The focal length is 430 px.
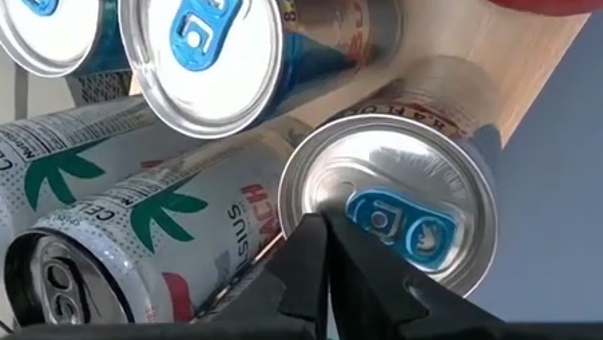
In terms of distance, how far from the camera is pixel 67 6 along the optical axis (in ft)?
0.400

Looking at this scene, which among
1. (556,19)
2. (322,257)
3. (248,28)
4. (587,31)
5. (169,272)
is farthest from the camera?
(587,31)

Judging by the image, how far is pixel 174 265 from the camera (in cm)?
13.0

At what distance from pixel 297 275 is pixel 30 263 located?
0.343 ft

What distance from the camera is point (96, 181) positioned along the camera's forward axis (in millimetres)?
168

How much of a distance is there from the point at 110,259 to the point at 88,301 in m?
0.018

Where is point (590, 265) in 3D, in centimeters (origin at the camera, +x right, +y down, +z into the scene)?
(16.3, 5.4, 24.9)

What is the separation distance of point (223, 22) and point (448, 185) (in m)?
0.068

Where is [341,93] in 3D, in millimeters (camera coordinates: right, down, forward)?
(21, -41, 230)

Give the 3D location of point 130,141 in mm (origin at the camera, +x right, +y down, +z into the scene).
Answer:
(-76, -13, 190)

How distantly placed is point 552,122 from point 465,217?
16.5 cm

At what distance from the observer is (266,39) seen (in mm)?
103

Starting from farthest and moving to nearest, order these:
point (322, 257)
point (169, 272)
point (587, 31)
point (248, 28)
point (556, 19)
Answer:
point (587, 31) > point (556, 19) > point (169, 272) > point (248, 28) > point (322, 257)

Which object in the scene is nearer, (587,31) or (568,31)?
(568,31)

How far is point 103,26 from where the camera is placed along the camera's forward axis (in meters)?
0.121

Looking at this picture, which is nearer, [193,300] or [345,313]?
[345,313]

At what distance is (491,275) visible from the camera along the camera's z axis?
0.892 feet

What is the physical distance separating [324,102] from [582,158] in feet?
0.469

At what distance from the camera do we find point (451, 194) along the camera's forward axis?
0.109m

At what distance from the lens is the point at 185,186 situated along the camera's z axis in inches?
6.08

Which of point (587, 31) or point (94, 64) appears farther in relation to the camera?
point (587, 31)

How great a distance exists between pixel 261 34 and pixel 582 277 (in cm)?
24.5

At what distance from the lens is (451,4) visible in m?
0.203
